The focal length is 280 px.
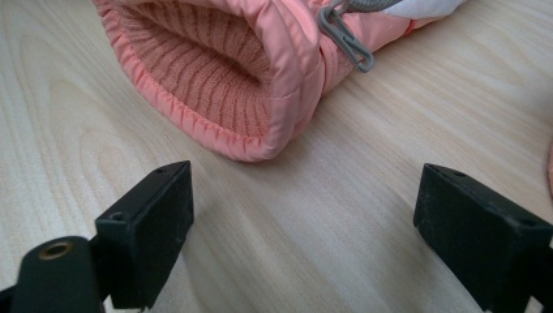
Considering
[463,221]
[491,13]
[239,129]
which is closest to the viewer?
[463,221]

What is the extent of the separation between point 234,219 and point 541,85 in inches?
6.04

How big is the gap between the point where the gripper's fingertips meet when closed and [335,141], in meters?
0.021

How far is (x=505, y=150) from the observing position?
0.379ft

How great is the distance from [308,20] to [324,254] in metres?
0.074

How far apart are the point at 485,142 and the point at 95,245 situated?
14.0cm

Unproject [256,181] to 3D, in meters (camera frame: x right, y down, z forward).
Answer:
(-0.008, 0.010, 0.109)

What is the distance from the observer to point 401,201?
105 mm

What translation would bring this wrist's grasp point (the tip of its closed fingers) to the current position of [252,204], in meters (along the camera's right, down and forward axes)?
(-0.018, 0.011, -0.008)

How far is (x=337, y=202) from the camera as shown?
4.13 inches

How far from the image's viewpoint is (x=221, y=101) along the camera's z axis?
0.361 ft

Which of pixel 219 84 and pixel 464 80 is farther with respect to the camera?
pixel 464 80

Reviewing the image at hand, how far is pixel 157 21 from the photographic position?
10.4 cm

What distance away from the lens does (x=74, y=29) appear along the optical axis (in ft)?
0.502

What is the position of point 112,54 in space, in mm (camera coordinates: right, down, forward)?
(-83, -52, 143)

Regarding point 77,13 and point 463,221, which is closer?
point 463,221

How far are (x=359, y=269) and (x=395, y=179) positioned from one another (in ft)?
0.123

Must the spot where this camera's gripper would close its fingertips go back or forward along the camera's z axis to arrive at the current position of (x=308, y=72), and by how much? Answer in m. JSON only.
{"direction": "back", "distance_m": 0.033}

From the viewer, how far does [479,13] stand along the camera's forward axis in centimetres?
15.8

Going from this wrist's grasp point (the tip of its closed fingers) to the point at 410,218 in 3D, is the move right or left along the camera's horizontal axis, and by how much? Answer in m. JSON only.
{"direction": "right", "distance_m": 0.040}

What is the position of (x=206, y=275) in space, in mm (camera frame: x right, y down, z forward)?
(-23, 39, 93)

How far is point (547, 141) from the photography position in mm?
117

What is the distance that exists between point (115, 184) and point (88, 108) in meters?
0.043

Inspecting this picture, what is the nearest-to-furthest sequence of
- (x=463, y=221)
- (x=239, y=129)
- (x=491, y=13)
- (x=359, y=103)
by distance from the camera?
1. (x=463, y=221)
2. (x=239, y=129)
3. (x=359, y=103)
4. (x=491, y=13)

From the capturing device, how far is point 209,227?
0.101 meters

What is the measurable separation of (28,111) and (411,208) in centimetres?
16.7

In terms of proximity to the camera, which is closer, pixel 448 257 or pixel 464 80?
pixel 448 257
